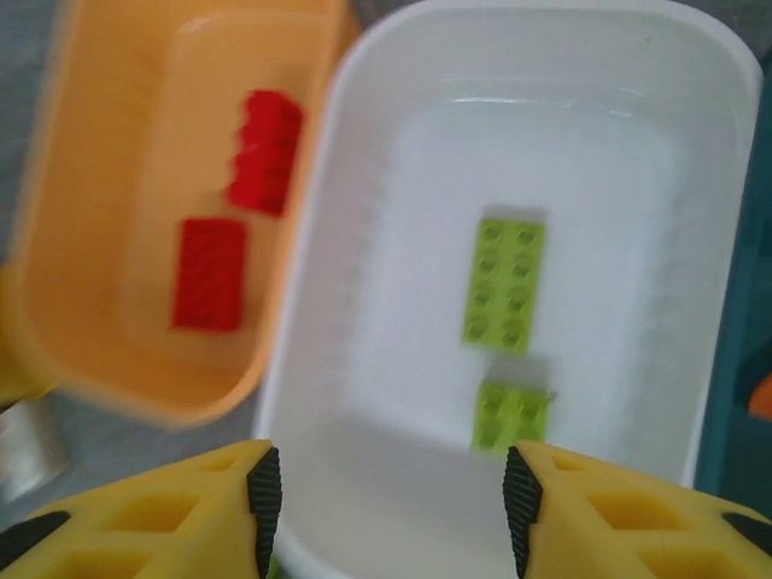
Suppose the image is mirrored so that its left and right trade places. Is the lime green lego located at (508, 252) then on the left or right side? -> left
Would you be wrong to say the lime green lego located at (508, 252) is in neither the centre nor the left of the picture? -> no
